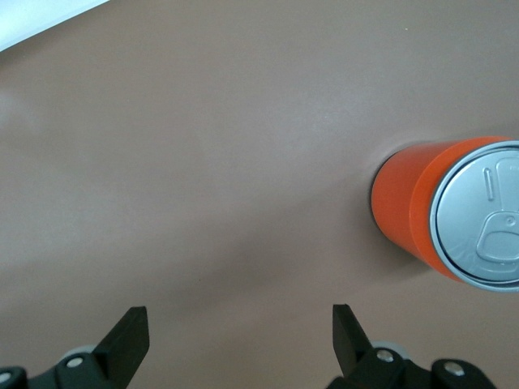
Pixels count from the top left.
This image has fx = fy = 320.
- gripper tip distance to the can at (446, 196) (cm): 28.1
